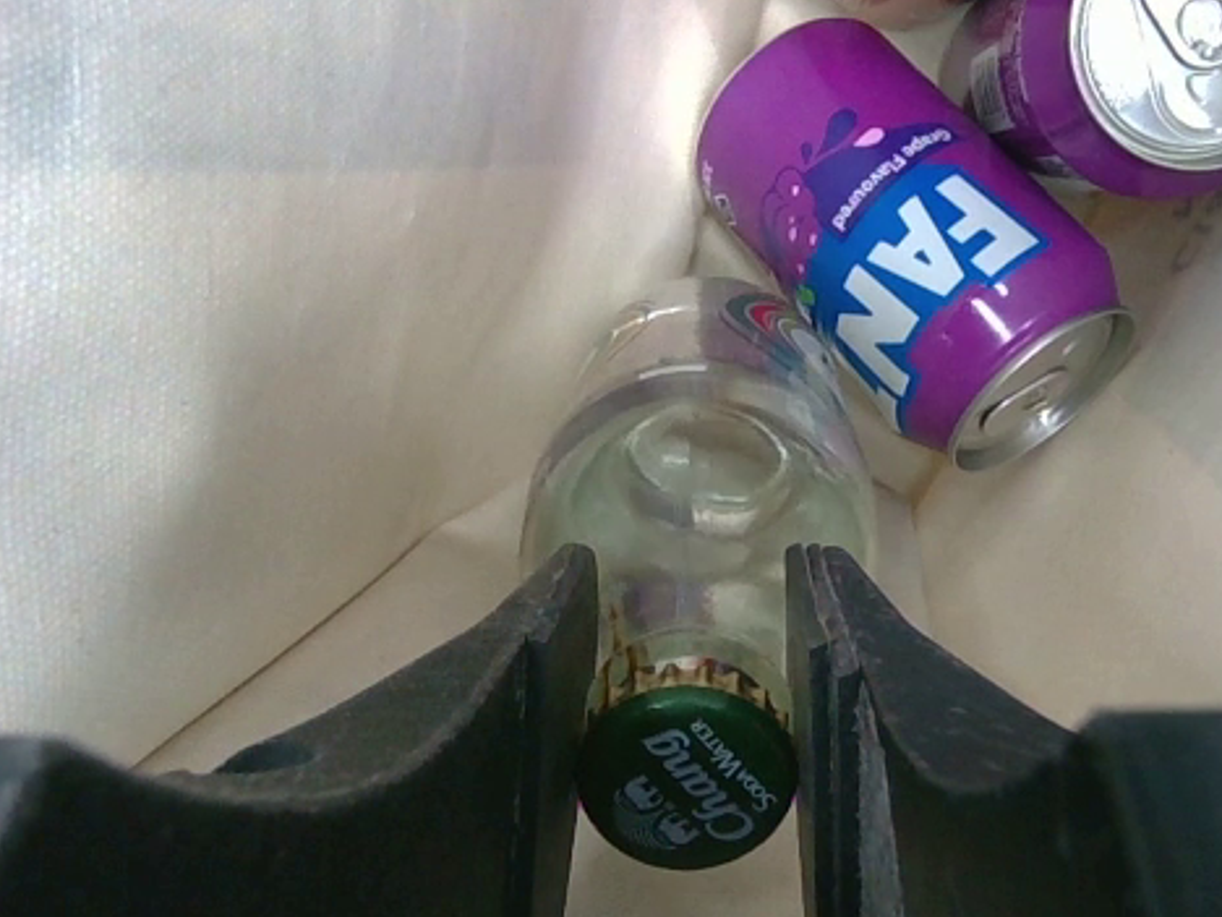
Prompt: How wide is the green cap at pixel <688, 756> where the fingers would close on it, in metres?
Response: From the image, the width of the green cap at pixel <688, 756> is estimated at 0.025 metres.

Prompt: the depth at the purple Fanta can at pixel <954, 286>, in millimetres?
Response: Seen from the camera, the purple Fanta can at pixel <954, 286> lies at a depth of 212 millimetres.

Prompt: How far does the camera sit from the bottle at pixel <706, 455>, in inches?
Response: The distance between the lens and the bottle at pixel <706, 455> is 6.6 inches.

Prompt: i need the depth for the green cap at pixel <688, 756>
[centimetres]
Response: The camera is separated from the green cap at pixel <688, 756> by 11.8 centimetres.

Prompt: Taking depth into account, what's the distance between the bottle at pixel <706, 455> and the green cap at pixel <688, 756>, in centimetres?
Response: The straight-line distance between the bottle at pixel <706, 455> and the green cap at pixel <688, 756> is 5.9 centimetres.

